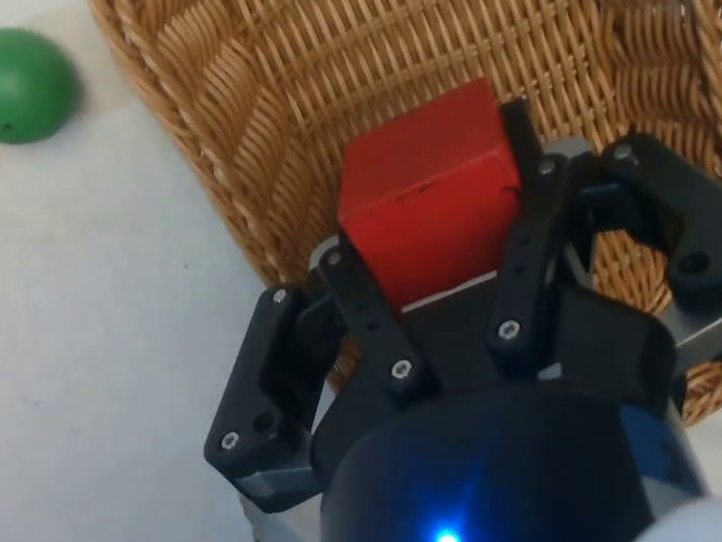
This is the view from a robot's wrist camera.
The estimated depth of the spot at pixel (301, 166) from the camera is 33.1 centimetres.
The camera is separated from the basket at (319, 75) by 32.2 centimetres.
Out of the spot at pixel (0, 209) and the green ball at (12, 86), the one further from the camera is the spot at pixel (0, 209).
The scene depth at the spot at pixel (66, 52) is 31.9 centimetres.
The spot at pixel (36, 314) and the spot at pixel (686, 90) differ in depth, and the closer of them is the spot at pixel (686, 90).
Measured in 3D, the distance from the green ball at (12, 86) to the basket at (319, 75) is 11.5 centimetres.
From the viewpoint of this photo, the spot at pixel (292, 139) is 32.9 centimetres away.
The spot at pixel (370, 38) sits 31.6 centimetres from the camera.
